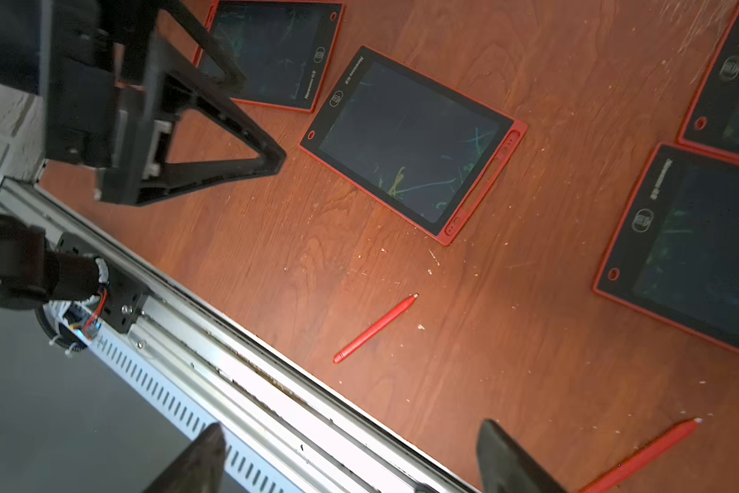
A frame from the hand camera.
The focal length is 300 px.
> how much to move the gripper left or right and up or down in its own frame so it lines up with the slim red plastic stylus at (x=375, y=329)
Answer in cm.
1.8 centimeters to the right, then 11.6 centimeters down.
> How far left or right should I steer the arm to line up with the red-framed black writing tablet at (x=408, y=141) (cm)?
5.7 centimeters to the right.
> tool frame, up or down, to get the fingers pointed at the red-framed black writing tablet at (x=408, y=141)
Up.
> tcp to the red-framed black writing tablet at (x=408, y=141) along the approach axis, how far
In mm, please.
About 309 millimeters.
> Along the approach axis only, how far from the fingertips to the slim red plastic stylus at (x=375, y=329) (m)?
About 0.208 meters.
